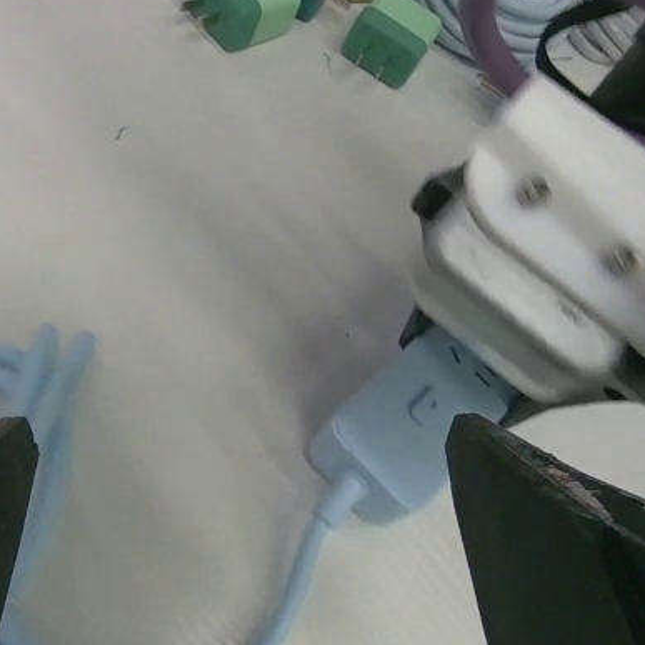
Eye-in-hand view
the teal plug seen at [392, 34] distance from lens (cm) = 38.3
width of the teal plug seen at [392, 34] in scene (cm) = 4.1
